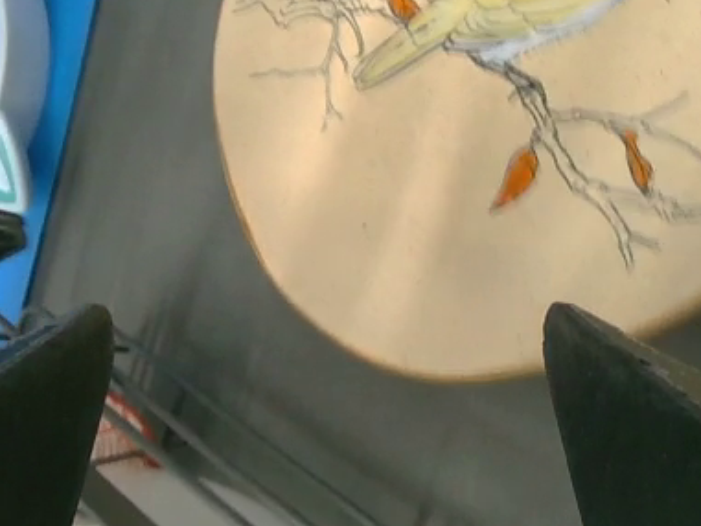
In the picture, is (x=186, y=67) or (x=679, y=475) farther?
(x=186, y=67)

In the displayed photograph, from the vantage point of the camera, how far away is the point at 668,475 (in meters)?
0.096

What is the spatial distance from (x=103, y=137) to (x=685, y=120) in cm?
26.2

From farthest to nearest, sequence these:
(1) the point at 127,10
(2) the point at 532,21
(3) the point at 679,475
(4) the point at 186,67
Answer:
(1) the point at 127,10, (4) the point at 186,67, (2) the point at 532,21, (3) the point at 679,475

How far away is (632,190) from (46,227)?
0.962 feet

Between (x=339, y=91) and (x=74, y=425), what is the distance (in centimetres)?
15.8

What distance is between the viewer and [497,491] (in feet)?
0.727

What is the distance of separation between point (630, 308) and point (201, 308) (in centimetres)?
17.7

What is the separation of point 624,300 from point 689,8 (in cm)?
7.8

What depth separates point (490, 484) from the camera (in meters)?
0.223

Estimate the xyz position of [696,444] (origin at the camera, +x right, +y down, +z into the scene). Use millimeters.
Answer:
(42, 22, 89)

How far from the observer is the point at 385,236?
0.235 meters

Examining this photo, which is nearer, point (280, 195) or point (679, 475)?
point (679, 475)

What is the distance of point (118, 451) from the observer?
32.2cm

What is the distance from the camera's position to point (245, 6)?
26.2 cm

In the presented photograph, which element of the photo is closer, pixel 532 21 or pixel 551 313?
pixel 551 313

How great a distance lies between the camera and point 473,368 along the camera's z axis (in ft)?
0.661

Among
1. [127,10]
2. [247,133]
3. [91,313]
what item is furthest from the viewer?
[127,10]

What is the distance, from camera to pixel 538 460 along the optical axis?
214 millimetres

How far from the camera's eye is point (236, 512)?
28.3cm

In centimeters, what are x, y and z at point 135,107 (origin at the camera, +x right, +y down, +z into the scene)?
(-10.1, -7.3, 33.2)

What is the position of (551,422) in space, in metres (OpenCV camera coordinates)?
(0.058, 0.046, 0.212)

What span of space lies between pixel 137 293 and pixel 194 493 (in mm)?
92
